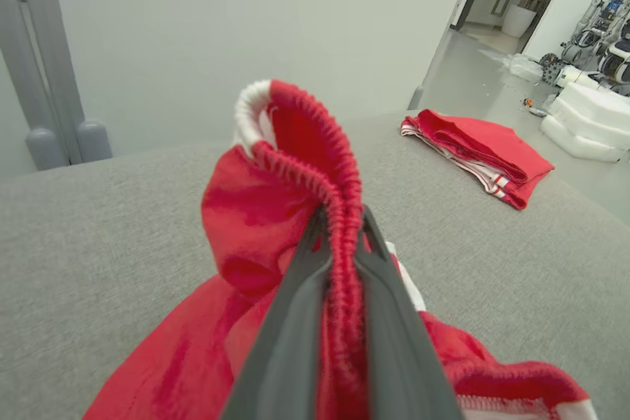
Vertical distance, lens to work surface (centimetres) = 18.3
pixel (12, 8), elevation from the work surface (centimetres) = 4.0
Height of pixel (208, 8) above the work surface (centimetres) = 5.3
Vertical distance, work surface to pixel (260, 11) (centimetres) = 5.5
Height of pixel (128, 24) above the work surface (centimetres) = 2.2
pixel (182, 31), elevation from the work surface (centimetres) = 1.6
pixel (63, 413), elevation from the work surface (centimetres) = 0.0
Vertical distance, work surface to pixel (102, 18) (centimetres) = 3.0
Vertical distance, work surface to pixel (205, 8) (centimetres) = 5.3
